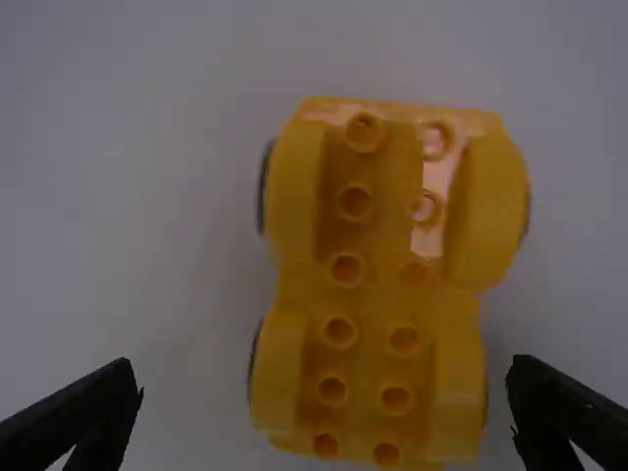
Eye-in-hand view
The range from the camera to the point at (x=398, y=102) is 10.8cm.
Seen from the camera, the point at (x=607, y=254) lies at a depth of 11.0cm.
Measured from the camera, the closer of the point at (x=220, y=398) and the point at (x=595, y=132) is the point at (x=595, y=132).
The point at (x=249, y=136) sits 11.3cm from the camera.
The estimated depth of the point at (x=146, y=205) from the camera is 11.9cm.
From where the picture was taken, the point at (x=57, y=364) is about 13.2cm away.
